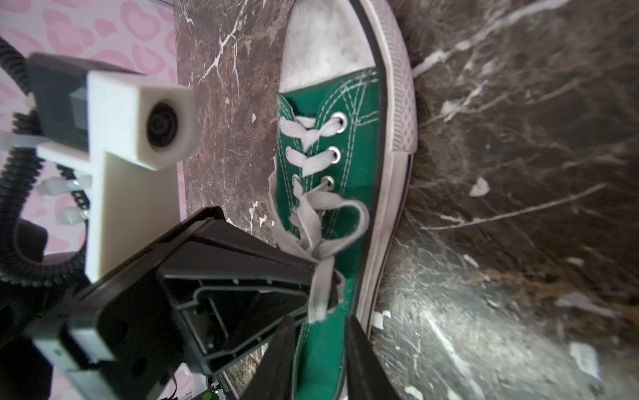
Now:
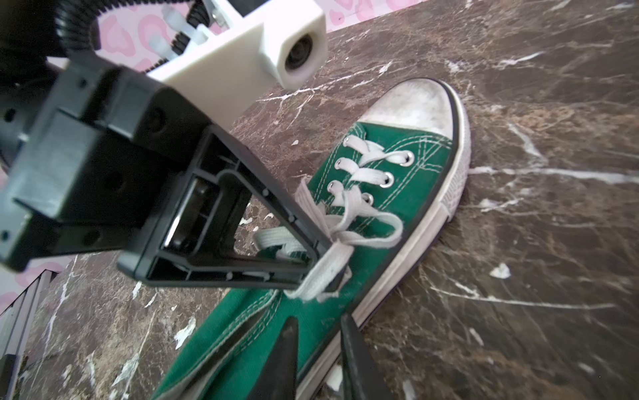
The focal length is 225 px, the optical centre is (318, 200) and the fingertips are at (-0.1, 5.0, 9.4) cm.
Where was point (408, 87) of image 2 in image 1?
[301, 14]
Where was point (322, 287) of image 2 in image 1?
[325, 307]
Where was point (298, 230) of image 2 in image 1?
[280, 284]
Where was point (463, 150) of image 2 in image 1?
[393, 68]
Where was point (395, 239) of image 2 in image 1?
[363, 227]
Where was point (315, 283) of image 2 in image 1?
[317, 304]
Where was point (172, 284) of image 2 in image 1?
[230, 364]
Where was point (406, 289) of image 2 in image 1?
[401, 236]
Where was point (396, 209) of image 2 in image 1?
[355, 184]
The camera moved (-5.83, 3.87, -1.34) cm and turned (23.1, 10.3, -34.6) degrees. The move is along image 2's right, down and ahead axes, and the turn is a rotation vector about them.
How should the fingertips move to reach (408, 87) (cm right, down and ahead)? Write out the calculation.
In image 1: (301, 14)
Lens distortion: small
With the camera's turn undone = (301, 14) rotated by (-23.1, -10.3, 34.6) degrees = (333, 137)
Disparity in x = 333 − 408 = -75 px
Pixels from centre = 333 − 318 = 15 px
Depth = (focal length × move right − pixels from centre × move ahead) ÷ disparity = (225 × (-5.83) − 15 × (-1.34)) ÷ (-75) = (-1311.75 − (-20.1)) ÷ (-75) = -1291.65 ÷ (-75) = 17.2 cm
Right of the camera ≈ 6.9 cm
Down from the camera ≈ -8.1 cm
Offset = (right, down, depth) − fingertips = (6.9, -8.1, 17.2) − (-0.1, 5.0, 9.4) = (7.0, -13.1, 7.8) cm
Is that point where the fingertips would close? no
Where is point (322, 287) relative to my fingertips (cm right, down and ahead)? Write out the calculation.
In image 1: (325, 307)
Lens distortion: small
With the camera's turn undone = (325, 307) rotated by (-23.1, -10.3, 34.6) degrees = (160, 418)
Disparity in x = 160 − 322 = -162 px
Pixels from centre = 160 − 318 = -158 px
Depth = (focal length × move right − pixels from centre × move ahead) ÷ disparity = (225 × (-5.83) − (-158) × (-1.34)) ÷ (-162) = (-1311.75 − 211.72) ÷ (-162) = -1523.47 ÷ (-162) = 9.4 cm
Right of the camera ≈ 0.2 cm
Down from the camera ≈ 3.4 cm
Offset = (right, down, depth) − fingertips = (0.2, 3.4, 9.4) − (-0.1, 5.0, 9.4) = (0.3, -1.6, 0.0) cm
Is that point where the fingertips would close? maybe
